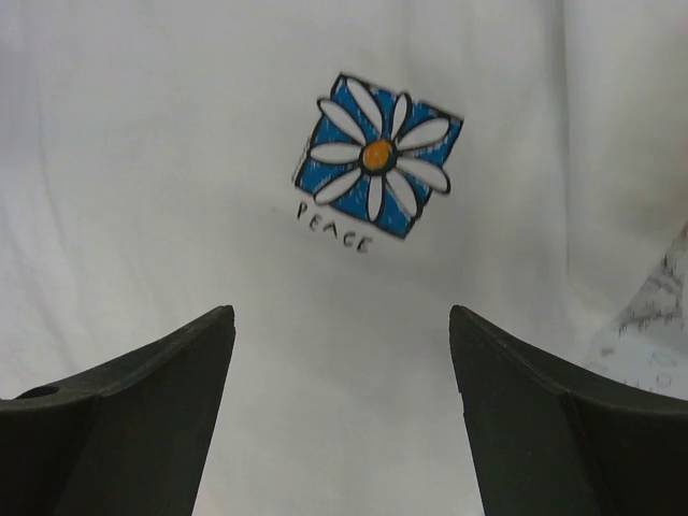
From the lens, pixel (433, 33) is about 20.8cm away.
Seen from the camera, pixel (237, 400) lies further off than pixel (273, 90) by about 4.3cm.
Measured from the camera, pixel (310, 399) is 26.6cm away.
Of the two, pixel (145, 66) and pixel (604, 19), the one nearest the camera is pixel (604, 19).
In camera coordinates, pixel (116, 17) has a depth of 25.8cm.
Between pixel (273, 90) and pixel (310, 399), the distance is 18.7cm.
